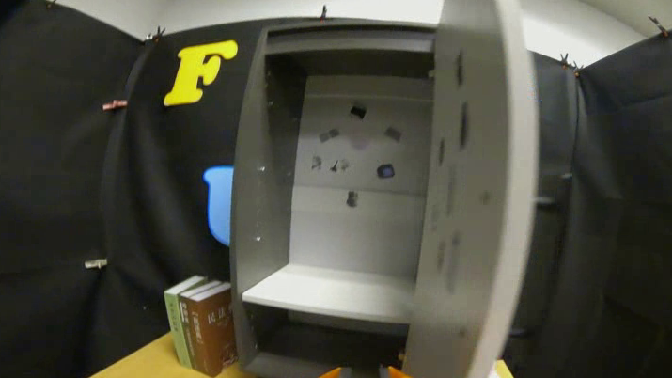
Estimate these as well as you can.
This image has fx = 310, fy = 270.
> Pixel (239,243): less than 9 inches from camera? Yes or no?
No.
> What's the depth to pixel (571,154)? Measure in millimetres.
About 872 millimetres.
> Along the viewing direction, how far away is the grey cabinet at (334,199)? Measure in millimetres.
It's 784 millimetres away.
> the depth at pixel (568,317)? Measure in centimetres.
It's roughly 76.6 centimetres from the lens.
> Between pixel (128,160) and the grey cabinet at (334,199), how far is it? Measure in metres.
The distance is about 0.783 metres.
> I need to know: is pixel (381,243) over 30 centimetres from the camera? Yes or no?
Yes.
